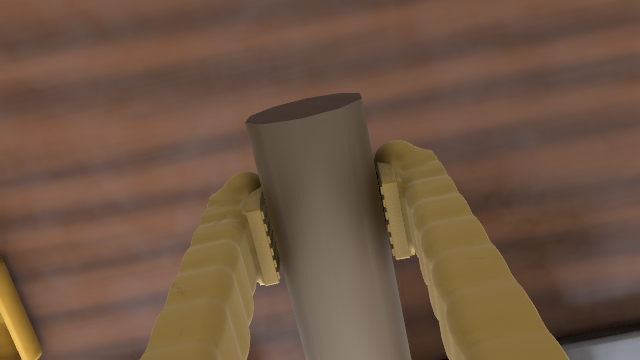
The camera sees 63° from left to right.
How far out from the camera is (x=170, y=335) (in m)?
0.127

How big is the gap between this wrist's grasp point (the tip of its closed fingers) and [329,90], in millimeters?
200

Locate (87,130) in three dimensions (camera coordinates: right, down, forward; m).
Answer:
(-0.187, -0.040, 0.423)

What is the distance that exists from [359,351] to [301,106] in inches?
4.01

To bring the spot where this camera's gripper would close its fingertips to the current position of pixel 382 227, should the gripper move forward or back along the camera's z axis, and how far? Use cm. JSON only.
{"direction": "back", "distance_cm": 2.1}

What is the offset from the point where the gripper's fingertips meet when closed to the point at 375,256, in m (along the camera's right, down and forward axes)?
(0.019, 0.020, -0.025)

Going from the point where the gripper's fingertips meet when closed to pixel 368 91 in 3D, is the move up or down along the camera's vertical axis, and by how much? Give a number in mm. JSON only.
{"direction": "up", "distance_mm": 81}

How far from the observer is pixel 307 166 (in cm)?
19.1

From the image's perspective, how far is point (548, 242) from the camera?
1.495ft

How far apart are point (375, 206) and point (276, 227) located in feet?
0.133

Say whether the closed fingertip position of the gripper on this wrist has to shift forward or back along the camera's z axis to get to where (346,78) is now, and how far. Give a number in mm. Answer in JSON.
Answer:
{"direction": "forward", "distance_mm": 180}

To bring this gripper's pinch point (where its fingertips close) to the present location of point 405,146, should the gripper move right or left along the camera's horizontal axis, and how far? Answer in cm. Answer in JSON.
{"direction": "right", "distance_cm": 3.3}

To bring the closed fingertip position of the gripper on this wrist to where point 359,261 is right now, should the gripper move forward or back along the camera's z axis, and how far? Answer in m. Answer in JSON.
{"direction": "back", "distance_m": 0.029}

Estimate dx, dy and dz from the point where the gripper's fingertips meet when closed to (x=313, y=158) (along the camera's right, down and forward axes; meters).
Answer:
(-0.005, -0.018, -0.044)

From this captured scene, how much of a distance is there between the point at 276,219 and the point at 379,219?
4.1 cm

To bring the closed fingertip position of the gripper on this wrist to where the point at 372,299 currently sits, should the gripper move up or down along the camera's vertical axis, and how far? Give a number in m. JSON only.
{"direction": "down", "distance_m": 0.037}

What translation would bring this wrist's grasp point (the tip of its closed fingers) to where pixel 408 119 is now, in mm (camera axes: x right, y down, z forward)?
(68, -59, 190)

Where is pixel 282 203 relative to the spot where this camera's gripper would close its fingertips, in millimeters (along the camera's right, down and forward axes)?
(-17, -2, -34)

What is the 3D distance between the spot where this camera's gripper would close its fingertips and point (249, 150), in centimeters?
20.8

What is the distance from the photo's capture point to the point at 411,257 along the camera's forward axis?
1.504ft
